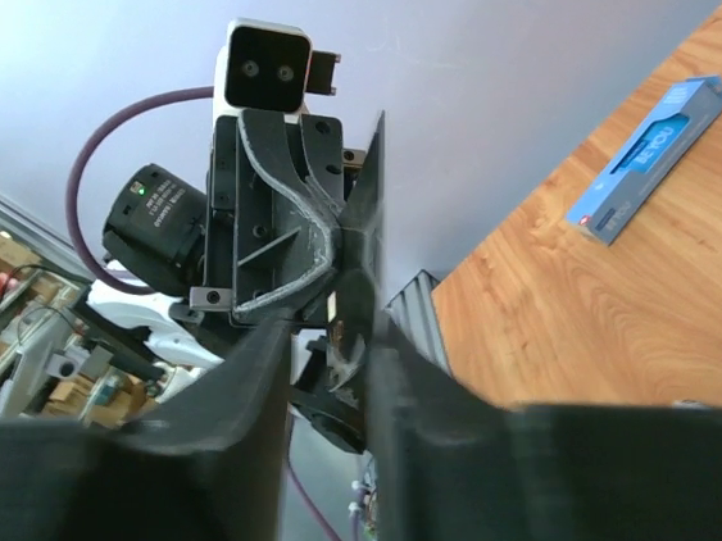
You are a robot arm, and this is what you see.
- Is the surface at column 702, row 13 nearer the camera than the surface at column 145, row 210 is? Reply YES or NO.
= NO
- How far is the surface at column 112, row 232 from the surface at column 509, row 276, in inches?
= 16.8
- depth from camera for the surface at column 509, row 276
I need it in inches.
= 24.0
